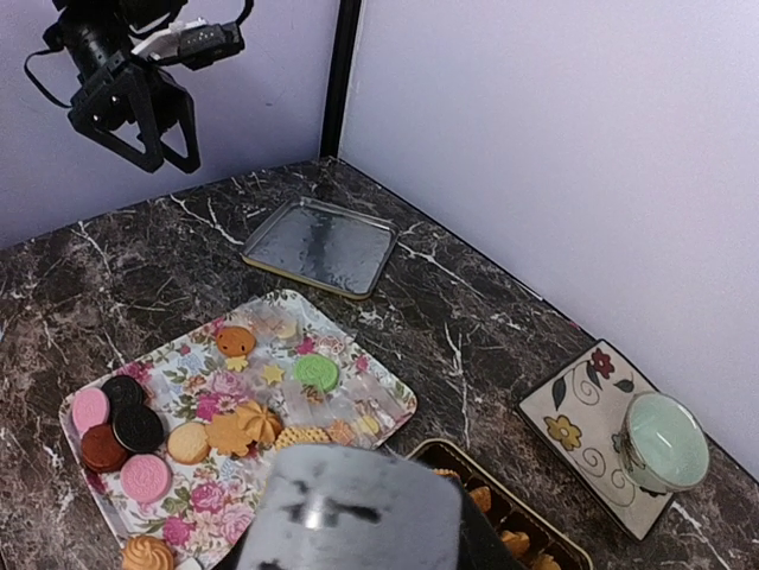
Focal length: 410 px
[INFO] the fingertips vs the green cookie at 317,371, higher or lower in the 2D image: Lower
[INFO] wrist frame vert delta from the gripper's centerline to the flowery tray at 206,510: 7.6 inches down
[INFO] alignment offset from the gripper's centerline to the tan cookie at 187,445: 6.2 inches left, 6.7 inches down
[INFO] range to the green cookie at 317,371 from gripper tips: 12.0 inches
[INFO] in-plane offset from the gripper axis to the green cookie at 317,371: 2.0 inches left, 6.2 inches down
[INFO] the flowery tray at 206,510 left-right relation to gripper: Left
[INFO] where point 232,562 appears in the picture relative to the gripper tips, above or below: Below
